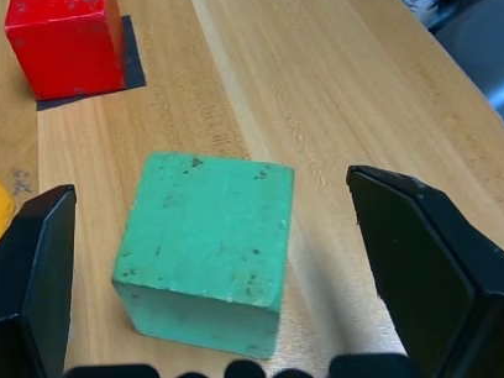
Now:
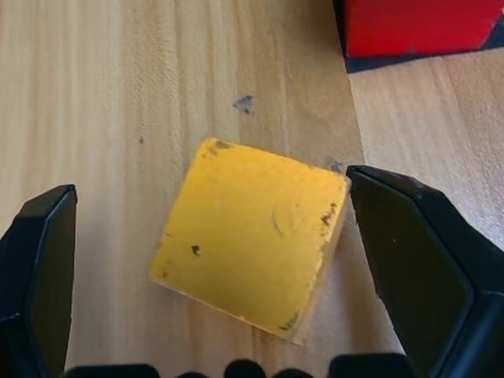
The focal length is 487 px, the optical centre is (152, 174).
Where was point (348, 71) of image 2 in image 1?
[38, 109]
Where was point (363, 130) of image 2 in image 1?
[41, 147]
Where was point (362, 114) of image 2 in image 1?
[42, 136]
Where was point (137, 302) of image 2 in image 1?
out of view
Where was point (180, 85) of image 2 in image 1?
out of view
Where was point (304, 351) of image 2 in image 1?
out of view
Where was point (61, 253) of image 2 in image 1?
on the gripper
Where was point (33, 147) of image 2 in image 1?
out of view
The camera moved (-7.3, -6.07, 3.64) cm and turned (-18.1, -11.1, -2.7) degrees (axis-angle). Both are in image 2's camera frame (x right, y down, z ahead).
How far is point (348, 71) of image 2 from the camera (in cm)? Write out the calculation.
Match in image 1: (38, 109)
Lens distortion: small
With the camera's turn undone = (38, 109) rotated by (18.1, 11.1, 2.7) degrees = (136, -60)
Disparity in x = 136 - 348 = -212 px
Pixels from centre = 136 - 152 = -16 px
Depth = (focal length * move right - pixels from centre * move ahead) / disparity = (487 * (-7.3) - (-16) * 3.64) / (-212) = (-3555.1 - (-58.24)) / (-212) = -3496.86 / (-212) = 16.5 cm
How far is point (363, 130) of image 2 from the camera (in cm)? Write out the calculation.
Match in image 1: (41, 147)
Lens distortion: small
With the camera's turn undone = (41, 147) rotated by (18.1, 11.1, 2.7) degrees = (139, -17)
Disparity in x = 139 - 363 = -224 px
Pixels from centre = 139 - 152 = -13 px
Depth = (focal length * move right - pixels from centre * move ahead) / disparity = (487 * (-7.3) - (-13) * 3.64) / (-224) = (-3555.1 - (-47.32)) / (-224) = -3507.78 / (-224) = 15.7 cm
